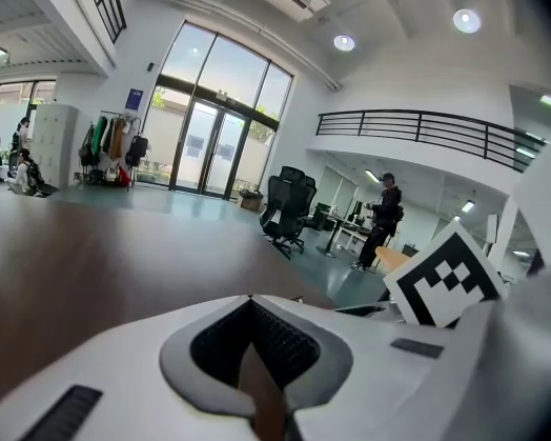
Query: How far does the camera sit from point (x=245, y=91)? Tell me briefly.
Result: Estimated at 11.5 feet.
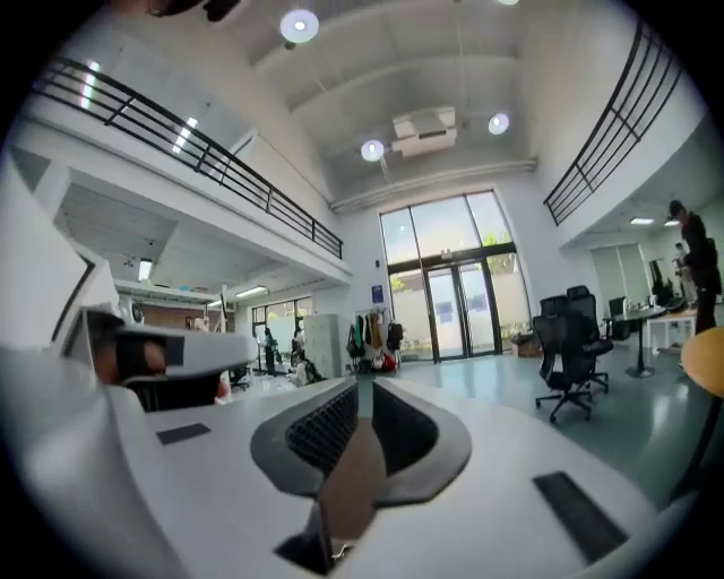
Query: How far does the camera sit from point (x=358, y=359)? Tell me briefly.
Result: Estimated at 13.5 feet.
